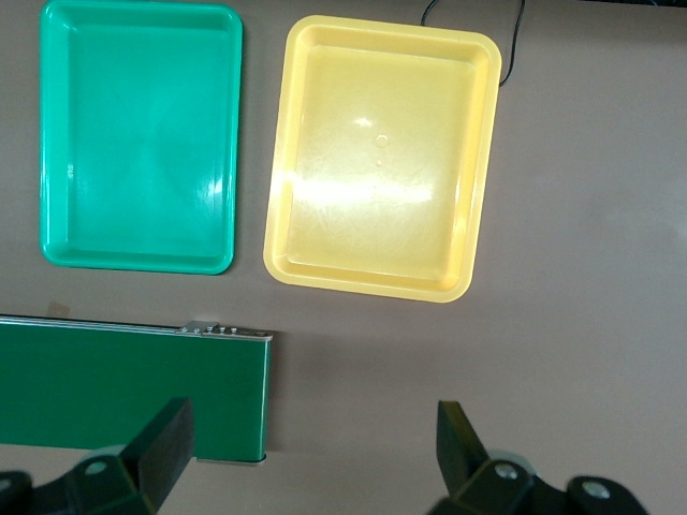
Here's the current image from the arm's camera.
Input: What is the distance between the camera and the spot at [556, 182]?
Output: Approx. 54.0 centimeters
Input: Please report the distance between the lens and the spot at [435, 429].
Output: Approx. 56.6 centimeters
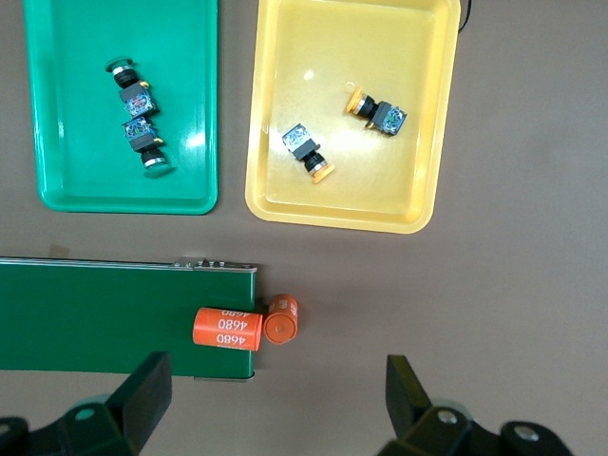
Input: What is the distance between the camera and the spot at [280, 119]?
Output: Approx. 52.4 centimeters
Input: Please report the distance between the lens and the spot at [3, 284].
Output: Approx. 48.0 centimeters
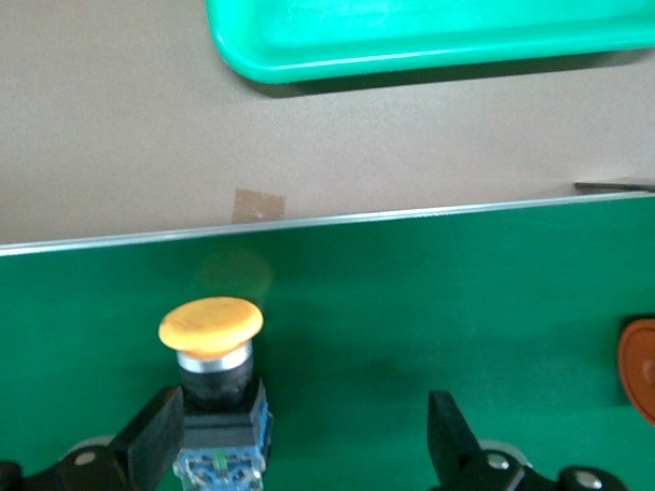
Input: What is the distance between the camera and the spot at [399, 422]?
Output: Approx. 19.0 centimeters
Input: Please report the distance between the lens and the spot at [412, 397].
Output: Approx. 18.7 centimeters
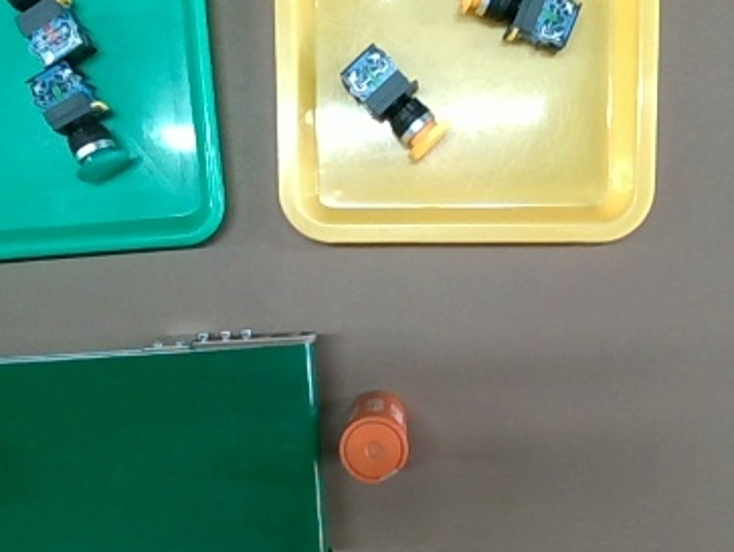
Input: What is the distance between the camera and the spot at [686, 221]?
Output: Approx. 57.1 centimeters
Input: Please report the distance between the lens and the spot at [338, 371].
Output: Approx. 59.1 centimeters
